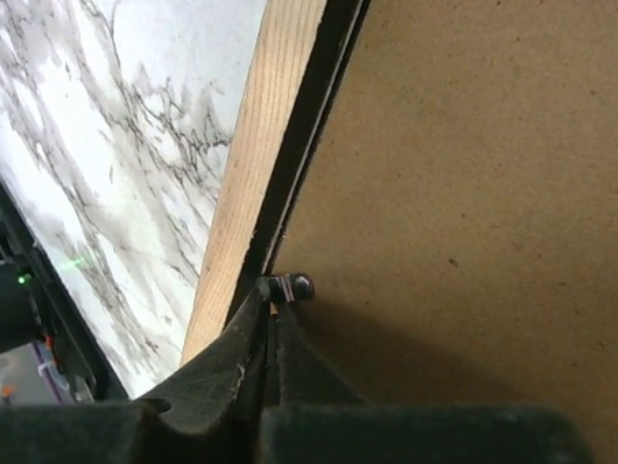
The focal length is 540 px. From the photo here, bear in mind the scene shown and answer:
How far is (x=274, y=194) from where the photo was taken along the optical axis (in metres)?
0.131

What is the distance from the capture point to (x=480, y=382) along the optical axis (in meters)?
0.108

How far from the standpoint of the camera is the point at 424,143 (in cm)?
10.2

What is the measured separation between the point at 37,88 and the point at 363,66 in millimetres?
242

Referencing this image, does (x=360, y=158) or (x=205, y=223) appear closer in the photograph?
(x=360, y=158)

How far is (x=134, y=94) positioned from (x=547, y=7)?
163mm

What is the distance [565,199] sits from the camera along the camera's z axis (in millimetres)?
85

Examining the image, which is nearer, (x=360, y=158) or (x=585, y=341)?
(x=585, y=341)

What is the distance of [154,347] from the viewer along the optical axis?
266mm

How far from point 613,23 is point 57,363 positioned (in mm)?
427

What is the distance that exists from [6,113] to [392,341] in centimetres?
32.6

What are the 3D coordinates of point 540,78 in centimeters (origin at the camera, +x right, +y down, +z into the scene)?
(3.5, -2.3, 8.2)

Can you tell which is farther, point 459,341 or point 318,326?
point 318,326

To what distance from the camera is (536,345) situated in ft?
0.316

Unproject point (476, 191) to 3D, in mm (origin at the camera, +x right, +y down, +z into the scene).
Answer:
(30, -7, 96)

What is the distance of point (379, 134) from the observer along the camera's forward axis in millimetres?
109

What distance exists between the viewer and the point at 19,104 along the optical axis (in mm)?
316

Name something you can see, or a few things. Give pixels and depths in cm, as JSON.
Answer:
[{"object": "small metal clip", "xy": [295, 285], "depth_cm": 14.3}]
